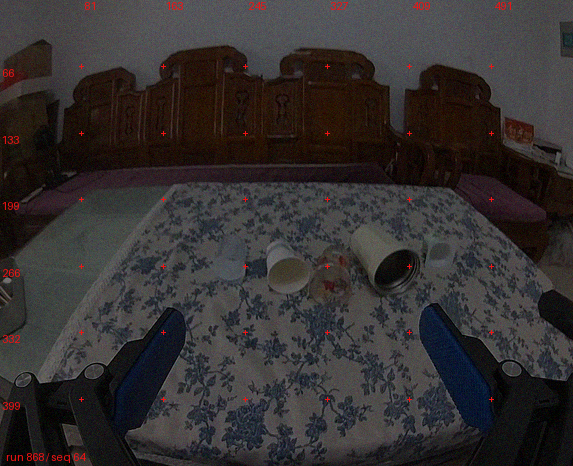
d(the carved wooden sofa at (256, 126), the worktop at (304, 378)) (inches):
54.7
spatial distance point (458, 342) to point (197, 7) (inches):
73.2
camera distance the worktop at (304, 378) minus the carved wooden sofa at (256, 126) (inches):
-45.5
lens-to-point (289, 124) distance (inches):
58.4
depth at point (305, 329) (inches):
16.2
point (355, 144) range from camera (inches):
58.7
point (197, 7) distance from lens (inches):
49.2
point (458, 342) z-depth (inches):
3.2
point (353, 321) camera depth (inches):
16.6
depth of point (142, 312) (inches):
16.8
